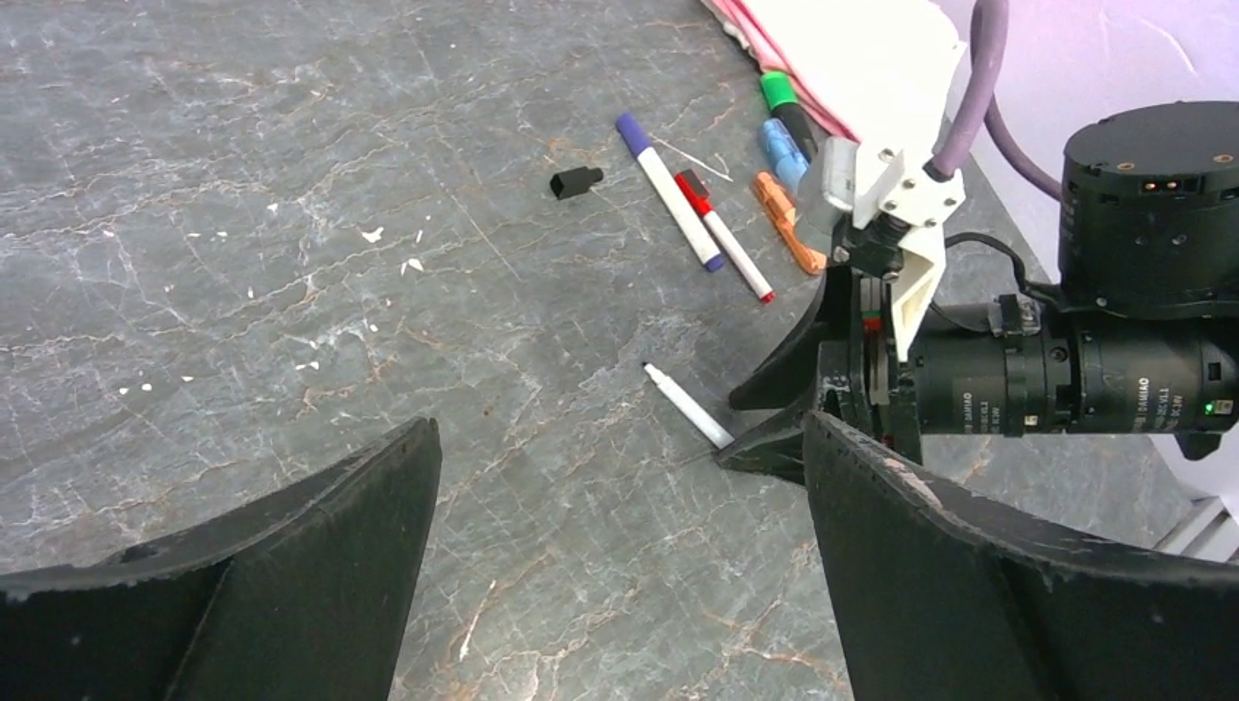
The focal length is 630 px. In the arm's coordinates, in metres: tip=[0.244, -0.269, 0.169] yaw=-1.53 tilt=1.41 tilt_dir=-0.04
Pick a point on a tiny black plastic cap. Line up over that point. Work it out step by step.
Tiny black plastic cap: at (574, 181)
Going straight down, the gripper lands at: (469, 556)
Gap right in the image: about 0.035 m
Gap up in the image: about 0.216 m
Image right, in the arm's axes = (cos(yaw), sin(yaw)) = (cos(-1.53), sin(-1.53)) = (0.041, -0.999)
Image up, in the arm's axes = (-sin(yaw), cos(yaw)) = (0.999, 0.041)
Move = gap right * image right + gap up * image up = 0.035 * (0.041, -0.999) + 0.216 * (0.999, 0.041) = (0.217, -0.026) m
Target = tip + move = (0.244, -0.269) + (0.217, -0.026) = (0.461, -0.295) m
Length of the move = sqrt(0.217^2 + (-0.026)^2) = 0.219 m
Lined up before the move (within 0.02 m)? 0.219 >= 0.02, so no
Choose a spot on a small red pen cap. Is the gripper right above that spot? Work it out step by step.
Small red pen cap: at (690, 183)
Going straight down, the gripper lands at: (469, 556)
Gap right in the image: about 0.114 m
Gap up in the image: about 0.245 m
Image right, in the arm's axes = (cos(yaw), sin(yaw)) = (cos(-1.53), sin(-1.53)) = (0.041, -0.999)
Image up, in the arm's axes = (-sin(yaw), cos(yaw)) = (0.999, 0.041)
Move = gap right * image right + gap up * image up = 0.114 * (0.041, -0.999) + 0.245 * (0.999, 0.041) = (0.249, -0.104) m
Target = tip + move = (0.244, -0.269) + (0.249, -0.104) = (0.493, -0.373) m
Length of the move = sqrt(0.249^2 + (-0.104)^2) = 0.270 m
Lined up (within 0.02 m)? 0.270 >= 0.02, so no
